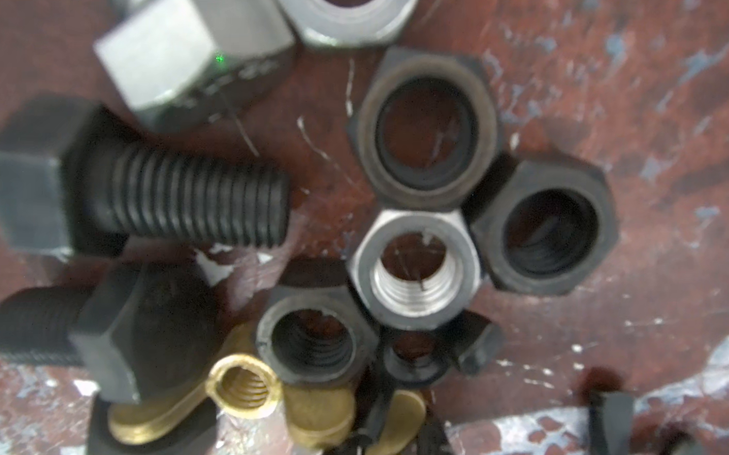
**Would pixel [30, 33] be more than 12 cm from the camera in this shot? Answer in JSON.**
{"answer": false}

**Would you say pixel [601, 154] sits under 3.3 cm away from the camera? Answer in JSON.**
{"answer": false}

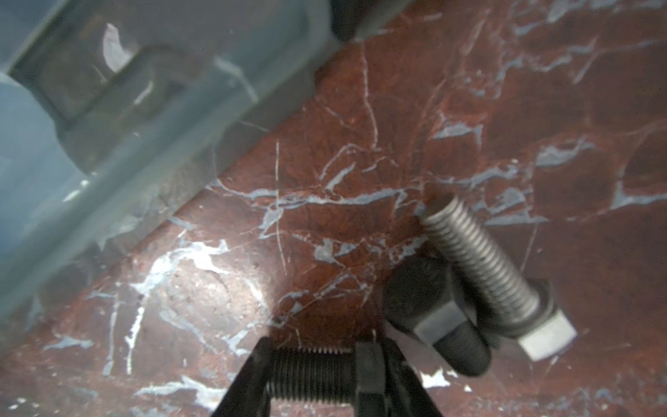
**Would pixel [139, 315] be more than 20 cm from the camera in this shot? Answer in JSON.**
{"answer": false}

**Would you say pixel [556, 279] sits under 21 cm away from the camera? Answer in JSON.**
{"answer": true}

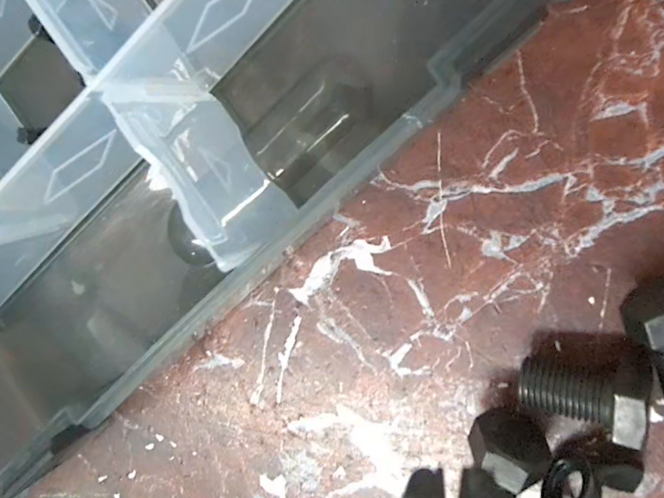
**Would pixel [411, 118] be more than 6.8 cm from the camera in this shot? Answer in JSON.**
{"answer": true}

**Would you say pixel [634, 147] sits under 9.4 cm away from the camera? Answer in JSON.**
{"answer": false}

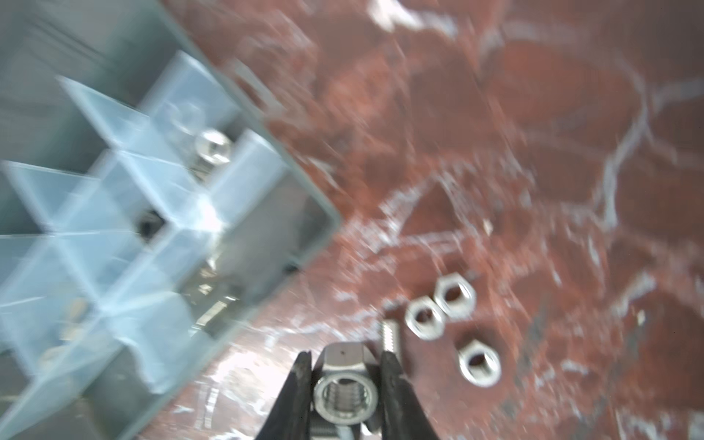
**Would pixel [489, 424] be more than 30 cm from the camera in this shot? Answer in JSON.**
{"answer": false}

**Would you say pixel [397, 47] sits under 10 cm away from the camera? Answer in JSON.**
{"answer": false}

